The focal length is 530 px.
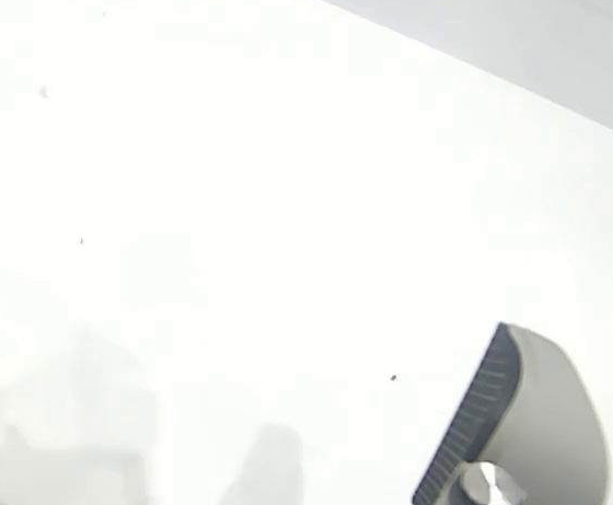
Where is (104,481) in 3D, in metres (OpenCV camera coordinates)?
(-0.080, 0.095, 0.199)

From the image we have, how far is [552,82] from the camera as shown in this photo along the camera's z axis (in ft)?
5.556

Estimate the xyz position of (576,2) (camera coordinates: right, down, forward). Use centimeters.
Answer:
(85.4, -79.2, 196.6)

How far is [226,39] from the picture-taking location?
0.365m

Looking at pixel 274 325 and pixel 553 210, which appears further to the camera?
pixel 553 210

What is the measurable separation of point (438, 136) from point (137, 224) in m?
0.206

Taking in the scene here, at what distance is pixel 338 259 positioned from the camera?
298mm

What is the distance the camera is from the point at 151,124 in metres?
0.309

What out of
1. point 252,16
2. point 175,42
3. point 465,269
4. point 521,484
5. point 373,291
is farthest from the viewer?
point 252,16

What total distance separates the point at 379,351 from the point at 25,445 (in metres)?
0.176

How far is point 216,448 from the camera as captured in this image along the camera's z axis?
8.78 inches

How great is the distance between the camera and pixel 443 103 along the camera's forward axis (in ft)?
1.287

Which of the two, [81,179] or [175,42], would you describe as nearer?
[81,179]

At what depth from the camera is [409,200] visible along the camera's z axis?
13.26 inches

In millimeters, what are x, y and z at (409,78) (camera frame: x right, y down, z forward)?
(70, -117, 396)

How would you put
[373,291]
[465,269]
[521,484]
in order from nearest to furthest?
1. [521,484]
2. [373,291]
3. [465,269]

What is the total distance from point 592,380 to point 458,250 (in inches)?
3.85

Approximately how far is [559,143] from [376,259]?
0.179m

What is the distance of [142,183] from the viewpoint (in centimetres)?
28.5

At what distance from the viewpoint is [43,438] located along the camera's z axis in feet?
0.656

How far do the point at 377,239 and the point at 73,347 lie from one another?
0.578 ft

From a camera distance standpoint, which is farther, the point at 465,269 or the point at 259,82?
the point at 259,82

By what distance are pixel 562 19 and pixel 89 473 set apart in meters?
2.063
